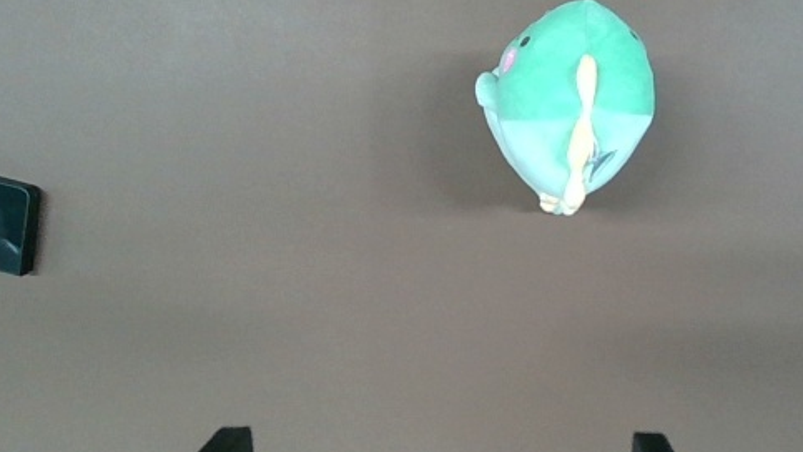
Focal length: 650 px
what's the side-to-side gap from the fingers to the plush toy at (566, 103)
Reply in plain English. Answer: 6 centimeters right, roughly.
State the up/down offset of the plush toy at (566, 103) from the gripper's pointing line in the end effector's frame. Reply in plain English. Answer: Move 10 centimeters up.
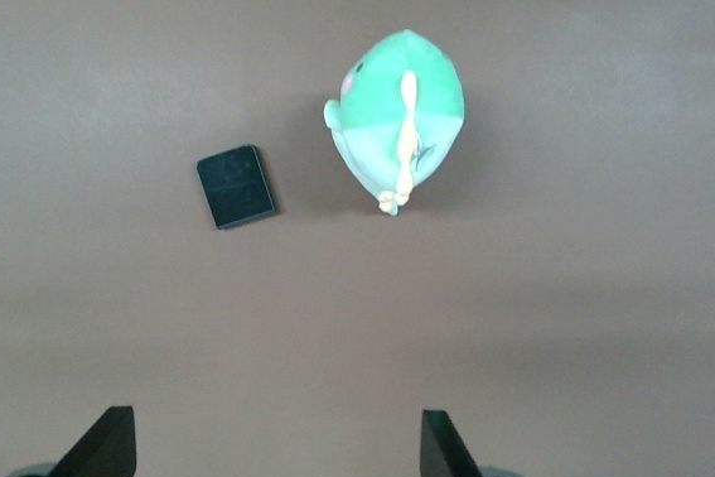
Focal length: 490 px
what's the side-to-side gap from the fingers to the small black phone at (235, 186)
Reply in plain English. Answer: 8 centimeters left, roughly.
State the up/down offset of the green plush dinosaur at (397, 116) from the gripper's pointing line in the end effector's frame. Reply in plain English. Answer: Move 13 centimeters up.
